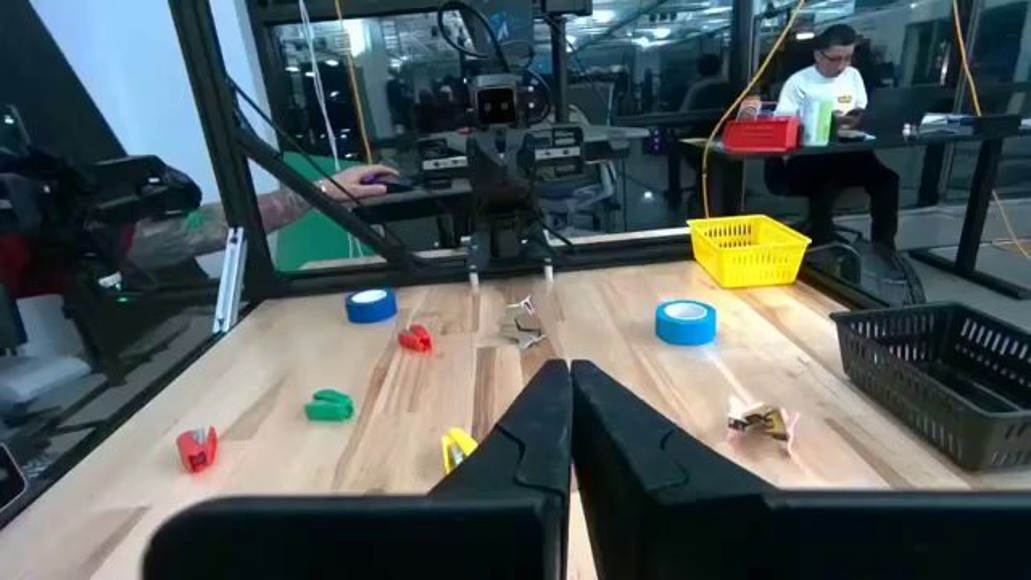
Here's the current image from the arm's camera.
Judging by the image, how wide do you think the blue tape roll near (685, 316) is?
5.7 cm
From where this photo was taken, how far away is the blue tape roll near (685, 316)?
53.9 cm
